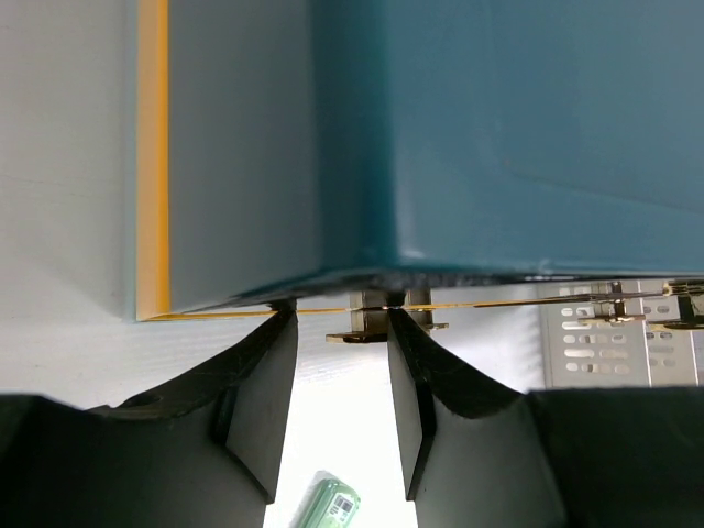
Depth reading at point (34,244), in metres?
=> 0.210
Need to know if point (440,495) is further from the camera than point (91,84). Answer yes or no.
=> No.
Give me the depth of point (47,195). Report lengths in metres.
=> 0.215
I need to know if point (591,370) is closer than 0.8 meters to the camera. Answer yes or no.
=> Yes.
